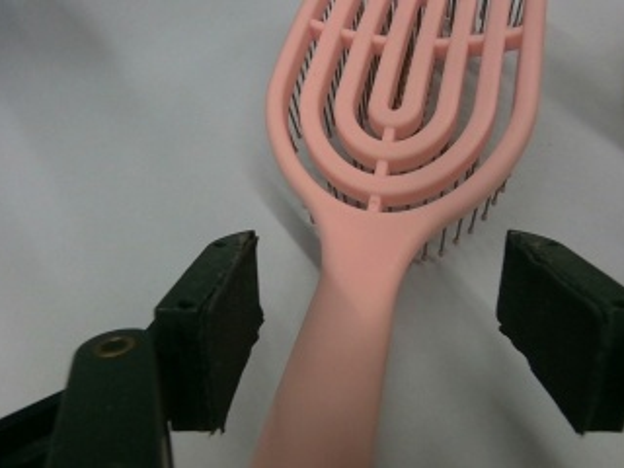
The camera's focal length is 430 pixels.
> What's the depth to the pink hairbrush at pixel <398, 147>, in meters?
About 0.109 m from the camera.
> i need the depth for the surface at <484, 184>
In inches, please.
About 3.9 in from the camera.
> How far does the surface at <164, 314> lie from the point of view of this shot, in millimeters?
Looks like 66 mm.
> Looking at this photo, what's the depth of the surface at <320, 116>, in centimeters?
It's 11.7 cm away.
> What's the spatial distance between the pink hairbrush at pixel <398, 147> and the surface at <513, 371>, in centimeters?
6.7 cm
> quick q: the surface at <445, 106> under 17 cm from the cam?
Yes
